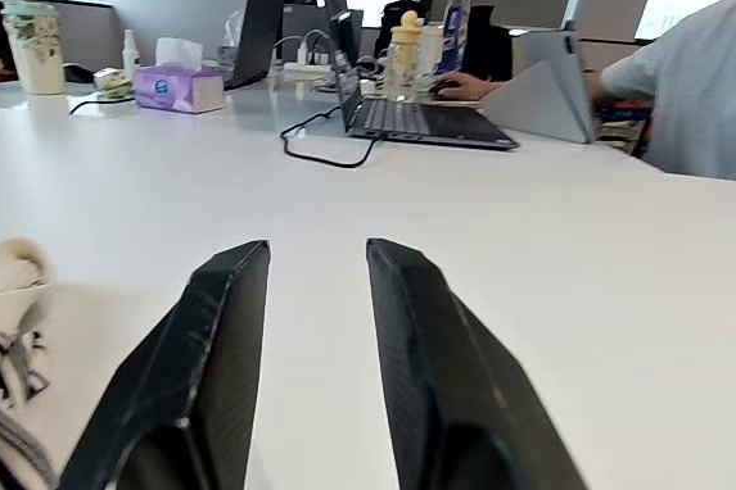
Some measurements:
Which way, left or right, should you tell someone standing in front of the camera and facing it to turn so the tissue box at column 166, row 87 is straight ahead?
right

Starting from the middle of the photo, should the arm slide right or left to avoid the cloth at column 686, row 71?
left

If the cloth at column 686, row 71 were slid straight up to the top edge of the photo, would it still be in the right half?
yes

